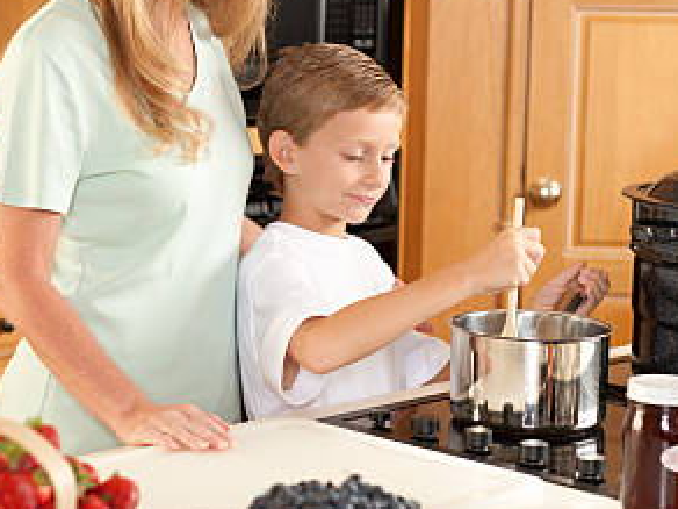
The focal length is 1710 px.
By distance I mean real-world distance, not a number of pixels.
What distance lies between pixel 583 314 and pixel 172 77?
24.0 inches

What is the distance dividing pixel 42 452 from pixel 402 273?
270 cm

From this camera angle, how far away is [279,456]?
1715mm

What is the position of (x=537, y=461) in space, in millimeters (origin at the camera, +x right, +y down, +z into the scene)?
(201, 210, 1746)

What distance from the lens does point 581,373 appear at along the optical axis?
1809mm

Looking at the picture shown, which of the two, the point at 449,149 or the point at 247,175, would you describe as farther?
the point at 449,149

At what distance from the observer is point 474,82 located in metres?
3.86

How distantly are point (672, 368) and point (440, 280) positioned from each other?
0.31 metres

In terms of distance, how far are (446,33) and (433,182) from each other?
33 cm

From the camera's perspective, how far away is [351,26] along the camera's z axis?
366cm

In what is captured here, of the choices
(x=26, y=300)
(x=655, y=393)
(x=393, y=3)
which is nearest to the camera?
(x=655, y=393)

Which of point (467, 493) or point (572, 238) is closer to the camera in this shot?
point (467, 493)

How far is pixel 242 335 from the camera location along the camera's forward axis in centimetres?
207

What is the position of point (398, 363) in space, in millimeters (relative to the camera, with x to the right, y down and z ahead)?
(74, 137, 2153)

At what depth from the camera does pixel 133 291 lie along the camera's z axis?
1.97 metres

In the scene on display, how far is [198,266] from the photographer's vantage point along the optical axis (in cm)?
200

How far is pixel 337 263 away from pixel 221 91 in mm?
258

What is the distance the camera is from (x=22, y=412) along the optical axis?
206 cm

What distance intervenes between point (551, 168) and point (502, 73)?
0.24 m

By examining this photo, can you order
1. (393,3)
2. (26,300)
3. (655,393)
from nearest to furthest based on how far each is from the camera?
(655,393), (26,300), (393,3)

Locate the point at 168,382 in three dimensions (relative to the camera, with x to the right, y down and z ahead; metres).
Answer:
(-0.20, 0.15, 2.02)

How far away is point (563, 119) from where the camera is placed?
12.8 ft

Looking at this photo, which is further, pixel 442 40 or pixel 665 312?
pixel 442 40
